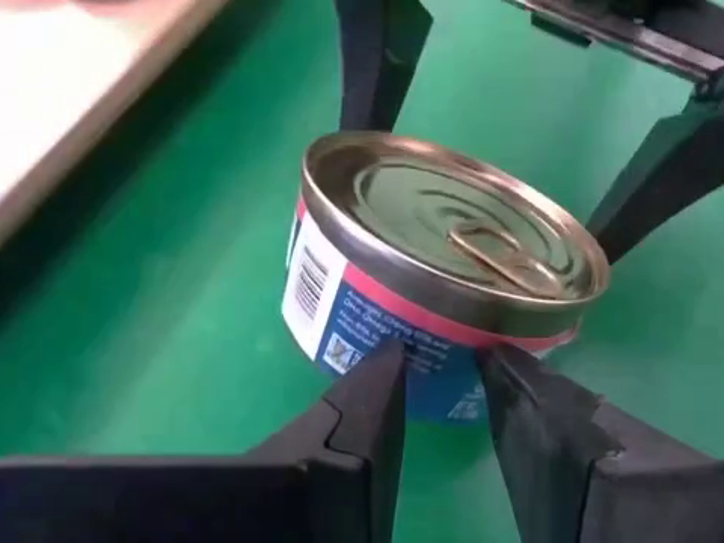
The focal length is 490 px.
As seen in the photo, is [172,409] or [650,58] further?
[172,409]

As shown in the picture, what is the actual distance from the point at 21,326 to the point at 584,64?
0.904ft

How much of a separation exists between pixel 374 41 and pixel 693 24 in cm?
8.5

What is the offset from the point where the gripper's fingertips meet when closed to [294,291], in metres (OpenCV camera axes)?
(-0.036, -0.015, 0.011)

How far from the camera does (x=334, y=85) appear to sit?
0.25m

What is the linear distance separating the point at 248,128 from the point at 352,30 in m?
0.11

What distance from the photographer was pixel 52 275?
8.51 inches

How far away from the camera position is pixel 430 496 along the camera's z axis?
0.497 ft

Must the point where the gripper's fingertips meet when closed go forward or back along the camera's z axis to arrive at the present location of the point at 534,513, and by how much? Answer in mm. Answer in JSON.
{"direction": "back", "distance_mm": 32}

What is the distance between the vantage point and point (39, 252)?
8.78 inches

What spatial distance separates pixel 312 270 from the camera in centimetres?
11.1

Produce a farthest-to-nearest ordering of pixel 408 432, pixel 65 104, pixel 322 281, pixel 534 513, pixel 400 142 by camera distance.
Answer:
pixel 65 104
pixel 408 432
pixel 400 142
pixel 322 281
pixel 534 513

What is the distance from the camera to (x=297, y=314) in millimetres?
119

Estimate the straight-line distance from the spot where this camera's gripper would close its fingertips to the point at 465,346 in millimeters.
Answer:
8

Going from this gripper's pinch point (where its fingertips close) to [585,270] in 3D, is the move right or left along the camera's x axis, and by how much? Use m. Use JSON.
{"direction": "right", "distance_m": 0.036}

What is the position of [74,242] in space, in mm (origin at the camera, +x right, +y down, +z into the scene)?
(-124, -13, 223)

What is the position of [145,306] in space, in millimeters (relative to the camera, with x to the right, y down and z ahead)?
(-85, 14, 202)

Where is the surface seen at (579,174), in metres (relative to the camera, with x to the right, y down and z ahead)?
(0.093, -0.042, 0.201)

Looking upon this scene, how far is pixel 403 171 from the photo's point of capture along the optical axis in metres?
0.13

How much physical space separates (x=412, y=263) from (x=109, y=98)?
169mm

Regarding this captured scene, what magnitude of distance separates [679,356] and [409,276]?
12.1cm

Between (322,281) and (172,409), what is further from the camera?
(172,409)

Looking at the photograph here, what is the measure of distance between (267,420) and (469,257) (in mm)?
101

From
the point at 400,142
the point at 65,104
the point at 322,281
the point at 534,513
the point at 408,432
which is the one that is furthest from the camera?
the point at 65,104

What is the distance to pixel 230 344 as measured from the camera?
188 mm

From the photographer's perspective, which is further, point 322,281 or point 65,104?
point 65,104

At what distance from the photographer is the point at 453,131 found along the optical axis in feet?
0.73
